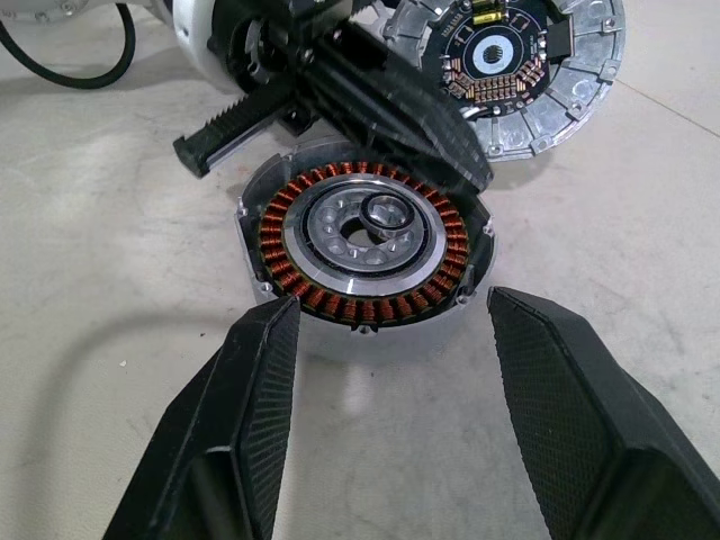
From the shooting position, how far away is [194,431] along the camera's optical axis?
0.06 m

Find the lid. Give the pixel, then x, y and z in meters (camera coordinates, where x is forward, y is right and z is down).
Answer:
(519,63), at (0.143, 0.053, -0.067)

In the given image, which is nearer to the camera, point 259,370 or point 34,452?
point 259,370

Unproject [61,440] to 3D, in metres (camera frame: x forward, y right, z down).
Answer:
(0.115, -0.078, 0.045)

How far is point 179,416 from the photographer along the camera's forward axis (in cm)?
6.4

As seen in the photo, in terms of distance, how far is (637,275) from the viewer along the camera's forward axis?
0.532 feet

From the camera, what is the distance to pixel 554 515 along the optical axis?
71 millimetres

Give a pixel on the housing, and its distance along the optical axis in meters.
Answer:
(367, 244), 0.141 meters

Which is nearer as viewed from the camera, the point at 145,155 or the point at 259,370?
the point at 259,370

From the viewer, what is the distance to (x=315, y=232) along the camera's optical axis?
0.13m

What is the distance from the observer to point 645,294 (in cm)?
15.7

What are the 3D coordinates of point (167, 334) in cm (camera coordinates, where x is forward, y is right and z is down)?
(13.6, -5.8, 2.0)

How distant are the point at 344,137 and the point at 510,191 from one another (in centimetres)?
7.6

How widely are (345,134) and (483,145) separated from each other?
4.5 cm

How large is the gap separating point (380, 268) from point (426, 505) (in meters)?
0.06

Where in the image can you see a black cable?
(83, 82)

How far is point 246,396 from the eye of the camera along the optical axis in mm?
66

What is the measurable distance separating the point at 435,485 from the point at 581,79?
126 millimetres

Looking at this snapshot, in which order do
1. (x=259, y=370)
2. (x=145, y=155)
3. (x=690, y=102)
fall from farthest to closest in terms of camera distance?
1. (x=690, y=102)
2. (x=145, y=155)
3. (x=259, y=370)

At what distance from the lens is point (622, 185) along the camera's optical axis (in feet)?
0.63

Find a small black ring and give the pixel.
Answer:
[385, 209]
